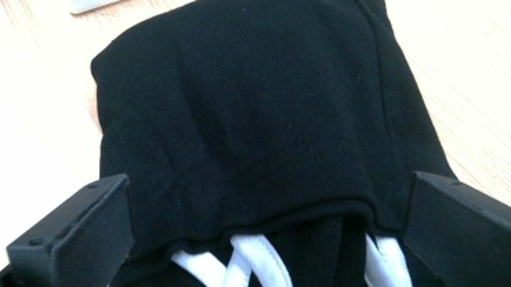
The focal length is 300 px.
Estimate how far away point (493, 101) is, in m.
0.173
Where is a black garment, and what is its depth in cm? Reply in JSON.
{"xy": [270, 140], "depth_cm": 10.3}
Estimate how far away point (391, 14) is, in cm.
19.4
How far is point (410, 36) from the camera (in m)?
0.187
